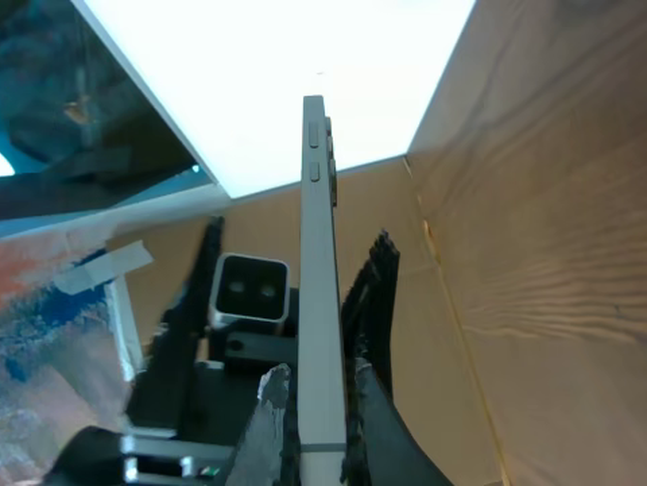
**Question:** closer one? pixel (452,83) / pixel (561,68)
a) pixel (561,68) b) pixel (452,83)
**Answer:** a

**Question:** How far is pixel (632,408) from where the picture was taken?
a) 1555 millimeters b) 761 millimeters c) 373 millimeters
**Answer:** c

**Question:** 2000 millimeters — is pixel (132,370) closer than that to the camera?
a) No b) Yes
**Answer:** b

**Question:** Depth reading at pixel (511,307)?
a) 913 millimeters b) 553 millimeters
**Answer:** b

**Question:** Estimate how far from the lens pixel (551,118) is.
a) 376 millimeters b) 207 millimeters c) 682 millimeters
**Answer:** a

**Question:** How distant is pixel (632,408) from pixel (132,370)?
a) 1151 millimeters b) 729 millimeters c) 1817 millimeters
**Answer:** b

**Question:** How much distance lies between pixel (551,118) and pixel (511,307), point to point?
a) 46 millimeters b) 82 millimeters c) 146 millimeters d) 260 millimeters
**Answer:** d

